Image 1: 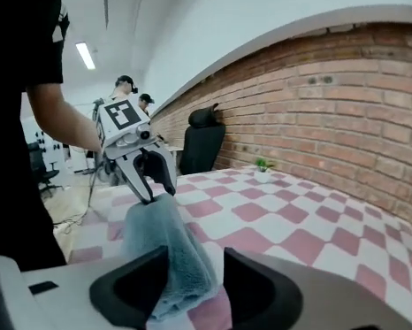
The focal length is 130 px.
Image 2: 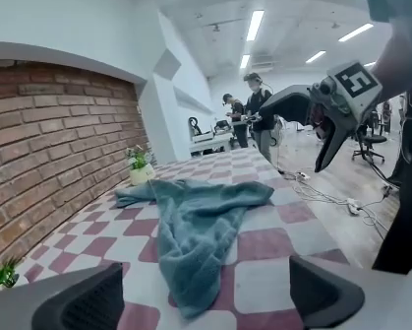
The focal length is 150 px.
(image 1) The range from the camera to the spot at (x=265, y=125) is 727 mm.
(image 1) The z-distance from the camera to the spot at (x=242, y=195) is 387 mm.
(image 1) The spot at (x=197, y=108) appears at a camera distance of 1363 mm.
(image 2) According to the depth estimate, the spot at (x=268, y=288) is 132 mm from the camera.
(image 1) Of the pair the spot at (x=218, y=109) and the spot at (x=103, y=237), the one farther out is the spot at (x=218, y=109).
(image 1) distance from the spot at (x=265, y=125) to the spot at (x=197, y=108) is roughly 844 mm
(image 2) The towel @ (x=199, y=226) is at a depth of 266 mm.
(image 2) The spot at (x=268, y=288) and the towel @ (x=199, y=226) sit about 162 mm from each other.
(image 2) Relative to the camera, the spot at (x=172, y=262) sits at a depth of 171 mm.
